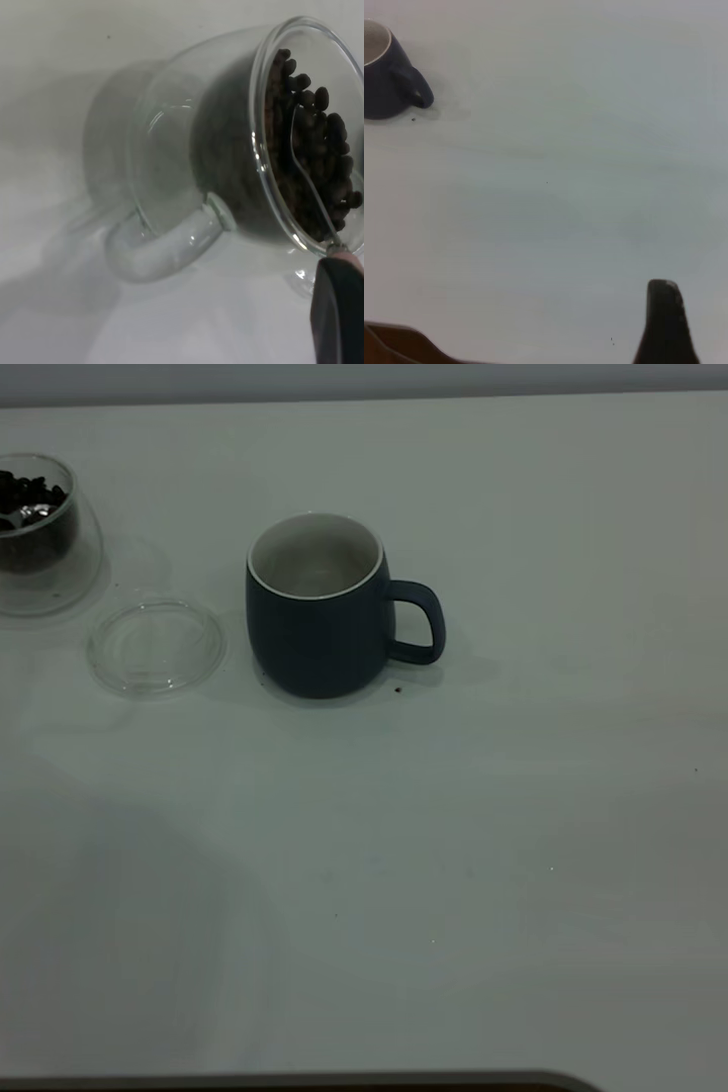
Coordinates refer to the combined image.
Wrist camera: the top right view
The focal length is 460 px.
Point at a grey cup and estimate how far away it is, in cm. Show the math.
Position in the image: (372, 71)
Edges: (391, 32), (391, 117)
Size in pixels = 117 − 32 = 85 px
True size ≈ 10.1 cm
Depth = focal length × true size ÷ size in pixels = 460 × 10.1 ÷ 85 = 54.7 cm
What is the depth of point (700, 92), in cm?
59.2
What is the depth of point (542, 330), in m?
0.451
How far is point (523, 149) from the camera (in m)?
0.550
